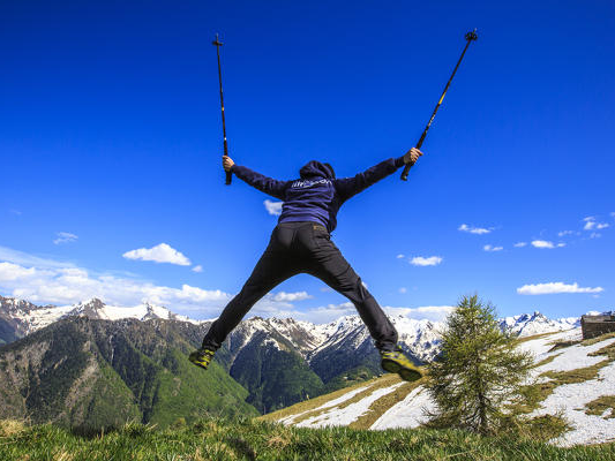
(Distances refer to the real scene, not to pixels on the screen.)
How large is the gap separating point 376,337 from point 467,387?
2308cm

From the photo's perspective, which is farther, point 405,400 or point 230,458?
point 405,400

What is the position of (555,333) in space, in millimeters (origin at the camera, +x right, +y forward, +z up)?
(51098, 74941, -21251)

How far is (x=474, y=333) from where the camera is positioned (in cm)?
2616

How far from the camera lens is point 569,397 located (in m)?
34.9

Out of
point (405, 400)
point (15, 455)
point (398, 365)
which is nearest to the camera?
point (15, 455)

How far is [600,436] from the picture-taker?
25509mm

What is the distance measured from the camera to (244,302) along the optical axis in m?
5.73

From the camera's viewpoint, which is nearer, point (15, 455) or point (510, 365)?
point (15, 455)

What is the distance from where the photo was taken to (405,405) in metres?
51.6

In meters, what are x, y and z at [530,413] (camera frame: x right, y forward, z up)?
(19.40, 31.73, -15.92)

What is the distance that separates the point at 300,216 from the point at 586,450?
426cm

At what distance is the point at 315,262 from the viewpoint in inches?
208

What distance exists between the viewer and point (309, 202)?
5875 millimetres

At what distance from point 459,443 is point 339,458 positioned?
1658 millimetres

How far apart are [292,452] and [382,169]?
4182mm

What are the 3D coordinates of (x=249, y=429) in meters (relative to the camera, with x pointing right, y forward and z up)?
(-0.93, 5.97, -3.22)

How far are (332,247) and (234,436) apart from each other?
3.06 m

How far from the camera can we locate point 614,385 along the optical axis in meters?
34.1

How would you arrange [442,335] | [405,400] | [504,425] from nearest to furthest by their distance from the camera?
[504,425] < [442,335] < [405,400]

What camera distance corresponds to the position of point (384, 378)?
79043mm

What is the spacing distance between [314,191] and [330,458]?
379 cm

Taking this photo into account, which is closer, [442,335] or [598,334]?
[442,335]
